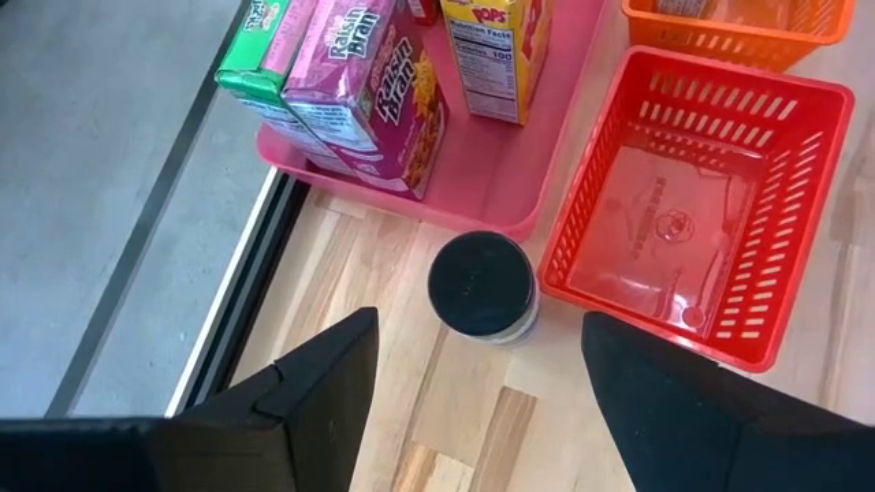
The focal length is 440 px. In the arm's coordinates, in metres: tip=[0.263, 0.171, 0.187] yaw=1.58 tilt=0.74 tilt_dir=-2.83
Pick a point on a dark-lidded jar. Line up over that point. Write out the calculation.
Dark-lidded jar: pixel (481, 286)
Going straight down, the gripper lands at: (535, 378)
Offset right in the image ≈ -0.012 m
Offset up in the image ≈ 0.029 m
Image right, in the arm's axes = (cos(yaw), sin(yaw)) = (cos(1.58), sin(1.58)) = (-0.009, 1.000)
Image up, in the arm's axes = (-sin(yaw), cos(yaw)) = (-1.000, -0.009)
Move = offset right · image right + offset up · image up = -0.012 · (-0.009, 1.000) + 0.029 · (-1.000, -0.009) = (-0.029, -0.012) m
Target = tip + move = (0.263, 0.171) + (-0.029, -0.012) = (0.234, 0.159) m
Distance to move = √((-0.029)² + (-0.012)²) = 0.031 m
Lined up before the move (within 0.02 m)? 0.031 ≥ 0.02, so no
